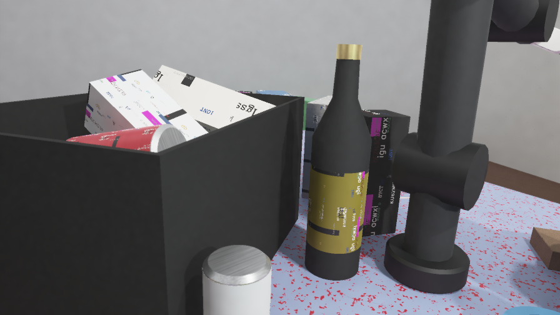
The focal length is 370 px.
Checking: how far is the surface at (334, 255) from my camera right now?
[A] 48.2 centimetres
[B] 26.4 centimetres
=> A
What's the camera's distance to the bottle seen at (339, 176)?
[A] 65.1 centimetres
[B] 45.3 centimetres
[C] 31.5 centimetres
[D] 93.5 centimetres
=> B
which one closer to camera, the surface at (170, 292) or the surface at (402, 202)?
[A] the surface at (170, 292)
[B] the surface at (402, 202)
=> A
